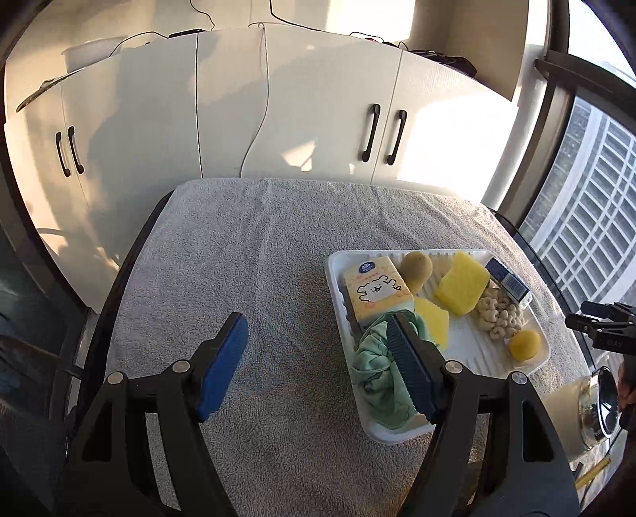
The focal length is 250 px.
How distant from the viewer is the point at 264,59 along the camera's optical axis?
325mm

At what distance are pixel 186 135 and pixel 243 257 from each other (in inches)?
12.64

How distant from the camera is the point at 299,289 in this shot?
0.850ft

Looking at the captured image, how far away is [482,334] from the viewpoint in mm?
235

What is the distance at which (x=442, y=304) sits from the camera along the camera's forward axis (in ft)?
0.87

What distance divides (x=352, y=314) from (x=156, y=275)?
0.728ft

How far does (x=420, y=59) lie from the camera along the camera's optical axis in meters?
0.34

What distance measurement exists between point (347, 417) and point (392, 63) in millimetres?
545

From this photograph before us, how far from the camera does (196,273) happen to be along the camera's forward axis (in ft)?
0.84

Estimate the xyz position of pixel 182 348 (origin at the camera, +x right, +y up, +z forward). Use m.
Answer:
(-0.122, -0.086, 0.189)

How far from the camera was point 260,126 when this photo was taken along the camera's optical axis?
16.34 inches

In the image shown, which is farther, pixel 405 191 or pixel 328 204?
pixel 405 191

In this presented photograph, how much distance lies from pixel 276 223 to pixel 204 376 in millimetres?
281

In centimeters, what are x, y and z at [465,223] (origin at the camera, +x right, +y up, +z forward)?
(29.3, 6.1, 41.3)

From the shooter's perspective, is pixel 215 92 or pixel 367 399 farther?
pixel 215 92

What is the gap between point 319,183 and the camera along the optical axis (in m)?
0.43
